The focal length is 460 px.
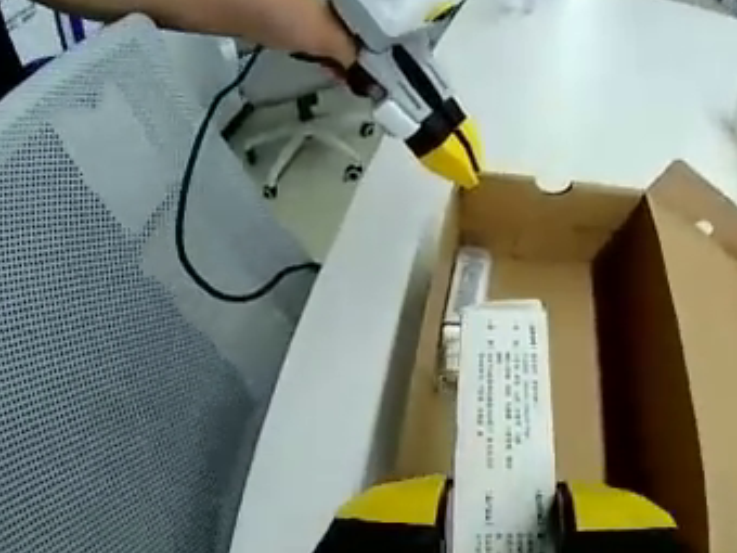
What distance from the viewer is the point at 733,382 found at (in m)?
0.219

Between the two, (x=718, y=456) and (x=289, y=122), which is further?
(x=289, y=122)

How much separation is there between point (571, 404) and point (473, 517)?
9.16 inches

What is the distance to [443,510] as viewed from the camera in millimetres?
93

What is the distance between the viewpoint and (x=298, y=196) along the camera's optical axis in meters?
1.719

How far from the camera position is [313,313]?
0.387 meters

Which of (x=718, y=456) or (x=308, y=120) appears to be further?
(x=308, y=120)

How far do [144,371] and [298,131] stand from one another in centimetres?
168.8

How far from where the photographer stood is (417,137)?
31.6 centimetres

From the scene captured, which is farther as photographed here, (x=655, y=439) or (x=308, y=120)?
(x=308, y=120)

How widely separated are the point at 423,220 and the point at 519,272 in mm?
111

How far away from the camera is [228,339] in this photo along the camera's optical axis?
348mm

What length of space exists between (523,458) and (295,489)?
9.03 inches

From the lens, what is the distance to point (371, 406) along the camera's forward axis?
0.324 meters

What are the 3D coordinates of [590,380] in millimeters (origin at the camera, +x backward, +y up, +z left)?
(-305, -80, -161)

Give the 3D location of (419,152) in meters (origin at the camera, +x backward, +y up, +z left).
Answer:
(-0.325, 0.090, -0.035)

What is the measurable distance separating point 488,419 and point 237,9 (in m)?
0.303

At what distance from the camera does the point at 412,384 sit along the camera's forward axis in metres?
0.235

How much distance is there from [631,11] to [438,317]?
1177mm

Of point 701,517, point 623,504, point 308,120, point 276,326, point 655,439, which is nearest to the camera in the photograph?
point 623,504

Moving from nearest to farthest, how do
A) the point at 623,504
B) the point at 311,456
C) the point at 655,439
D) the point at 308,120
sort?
the point at 623,504 → the point at 655,439 → the point at 311,456 → the point at 308,120

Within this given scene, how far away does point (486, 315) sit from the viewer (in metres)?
0.134

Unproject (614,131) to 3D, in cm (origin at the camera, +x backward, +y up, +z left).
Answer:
(-52.5, 19.9, -32.0)
